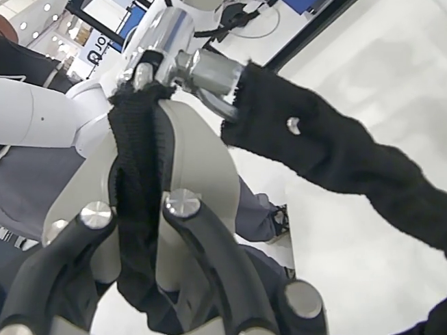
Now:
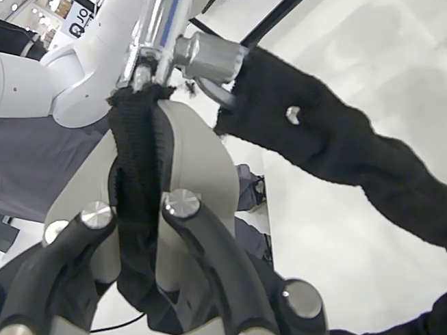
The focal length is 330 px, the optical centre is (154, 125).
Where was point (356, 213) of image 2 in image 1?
[378, 242]
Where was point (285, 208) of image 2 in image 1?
[309, 243]
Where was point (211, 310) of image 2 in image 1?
on the gripper
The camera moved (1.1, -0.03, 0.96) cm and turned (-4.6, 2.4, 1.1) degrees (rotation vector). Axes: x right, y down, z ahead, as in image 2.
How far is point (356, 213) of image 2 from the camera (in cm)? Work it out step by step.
Same point in image 1: (378, 242)
Lens distortion: too large to triangulate
Depth ≈ 33.0 cm
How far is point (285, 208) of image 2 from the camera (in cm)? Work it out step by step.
Same point in image 1: (309, 243)
Lens distortion: small
Corrected for the turn = (309, 243) rotated by (4.6, -2.4, -1.1) degrees = (291, 209)
Shift in x = 291 − 285 = 6 px, too small to triangulate
Depth ≈ 41.7 cm
